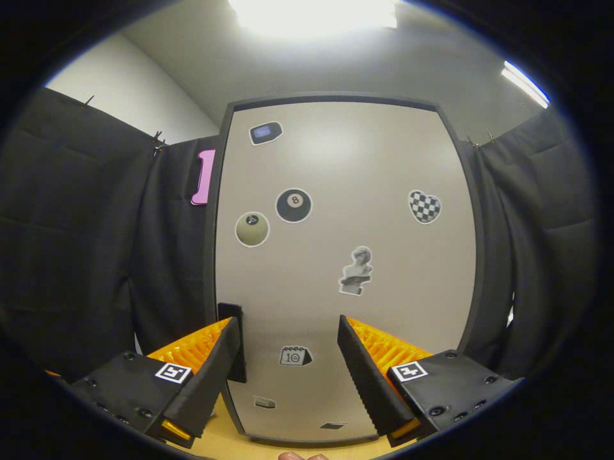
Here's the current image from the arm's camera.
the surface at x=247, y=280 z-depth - 23.9 centimeters
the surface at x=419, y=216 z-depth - 23.3 centimeters
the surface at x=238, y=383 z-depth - 21.3 centimeters
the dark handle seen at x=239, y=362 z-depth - 20.7 centimeters
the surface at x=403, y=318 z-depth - 21.7 centimeters
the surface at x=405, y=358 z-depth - 8.2 centimeters
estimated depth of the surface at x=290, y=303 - 23.2 centimeters
